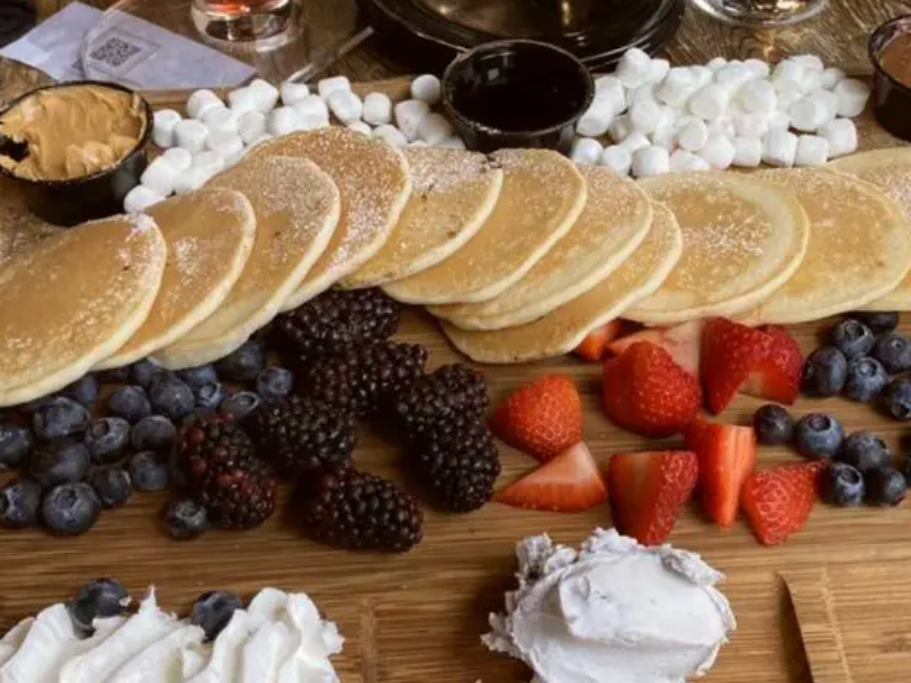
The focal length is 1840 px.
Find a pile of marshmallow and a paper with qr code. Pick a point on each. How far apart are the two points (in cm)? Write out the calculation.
Pile of marshmallow: pixel (718, 116), depth ≈ 69.4 cm
Paper with qr code: pixel (120, 51), depth ≈ 72.5 cm
Difference in the image plane ≈ 23.5 cm
Depth difference = 72.5 - 69.4 = 3.1 cm
Distance = √(difference in the image plane² + depth difference²) = √(23.5² + 3.1²) = 23.7 cm
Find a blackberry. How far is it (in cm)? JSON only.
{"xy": [360, 512], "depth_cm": 54.7}
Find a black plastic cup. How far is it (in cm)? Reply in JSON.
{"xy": [79, 189], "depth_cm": 62.8}
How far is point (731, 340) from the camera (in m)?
0.590
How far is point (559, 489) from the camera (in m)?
0.570
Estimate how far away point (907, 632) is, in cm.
54.9
